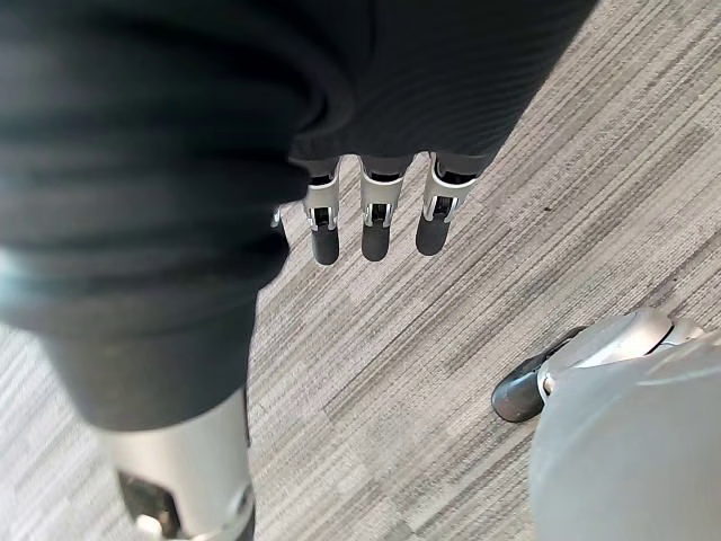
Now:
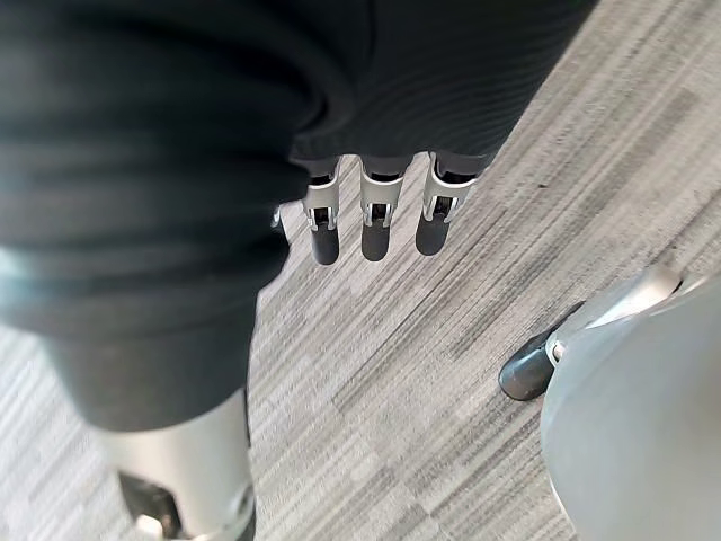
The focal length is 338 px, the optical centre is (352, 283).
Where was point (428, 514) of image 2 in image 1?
[413, 532]
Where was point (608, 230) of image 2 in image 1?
[610, 257]
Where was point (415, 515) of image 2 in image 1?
[400, 532]
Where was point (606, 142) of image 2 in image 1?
[614, 170]
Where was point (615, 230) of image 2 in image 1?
[617, 258]
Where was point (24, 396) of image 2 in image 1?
[16, 381]
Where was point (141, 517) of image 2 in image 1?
on the gripper
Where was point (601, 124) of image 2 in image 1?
[609, 152]
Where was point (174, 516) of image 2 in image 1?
on the gripper
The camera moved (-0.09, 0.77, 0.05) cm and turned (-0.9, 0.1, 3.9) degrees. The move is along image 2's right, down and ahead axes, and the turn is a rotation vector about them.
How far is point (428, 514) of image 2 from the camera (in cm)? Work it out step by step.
Same point in image 1: (413, 532)
Lens distortion: small
With the camera's turn undone = (413, 532) rotated by (0.9, -0.1, -3.9) degrees = (428, 519)
Parallax in y = 519 - 514 = 5 px, too small to triangulate
Estimated depth ≈ 57.9 cm
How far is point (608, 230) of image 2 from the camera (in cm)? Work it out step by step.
Same point in image 1: (610, 257)
Lens distortion: small
With the camera's turn undone = (610, 257) rotated by (0.9, -0.1, -3.9) degrees = (607, 234)
Parallax in y = 234 - 230 = 4 px, too small to triangulate
Estimated depth ≈ 53.7 cm
